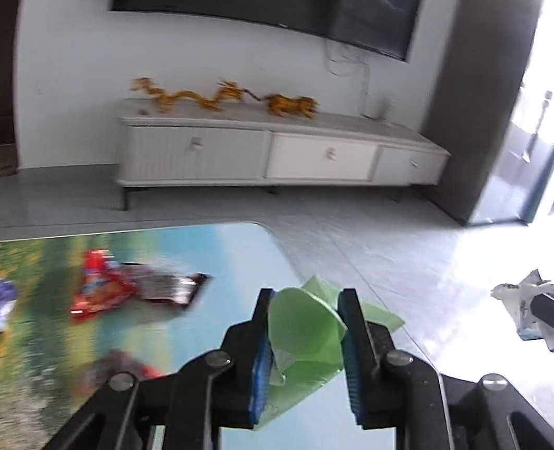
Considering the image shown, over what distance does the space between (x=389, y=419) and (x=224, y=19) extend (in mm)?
1533

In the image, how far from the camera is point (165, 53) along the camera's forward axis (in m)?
1.22

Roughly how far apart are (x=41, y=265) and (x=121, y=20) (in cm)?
122.6

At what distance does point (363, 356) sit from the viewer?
0.266 ft

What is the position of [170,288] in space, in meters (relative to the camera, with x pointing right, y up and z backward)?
(-0.117, -0.070, -0.334)

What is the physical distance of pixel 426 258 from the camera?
141.3 cm

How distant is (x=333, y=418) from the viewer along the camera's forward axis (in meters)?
0.27

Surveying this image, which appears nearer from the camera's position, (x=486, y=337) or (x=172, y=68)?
(x=486, y=337)

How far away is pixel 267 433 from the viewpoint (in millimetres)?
246

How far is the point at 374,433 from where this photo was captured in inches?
9.95

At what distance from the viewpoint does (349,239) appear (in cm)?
143.9

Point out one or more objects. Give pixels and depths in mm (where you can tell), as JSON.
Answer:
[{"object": "crumpled green paper", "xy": [305, 333], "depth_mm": 101}, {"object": "flower-and-sky printed rug", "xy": [25, 384]}, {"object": "blurred red wrapper", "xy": [120, 366]}, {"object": "white TV cabinet", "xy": [281, 156], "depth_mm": 1433}, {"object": "dark foil wrapper", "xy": [167, 288], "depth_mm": 335}, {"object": "red snack bag", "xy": [101, 288], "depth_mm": 325}]

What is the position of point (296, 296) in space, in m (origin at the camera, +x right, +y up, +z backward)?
(0.006, -0.023, -0.103)

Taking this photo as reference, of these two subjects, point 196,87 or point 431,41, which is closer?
point 196,87

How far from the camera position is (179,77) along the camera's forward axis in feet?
4.31

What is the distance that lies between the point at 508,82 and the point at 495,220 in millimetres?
1010

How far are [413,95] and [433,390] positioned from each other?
84.58 inches

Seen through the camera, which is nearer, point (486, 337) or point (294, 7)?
point (486, 337)
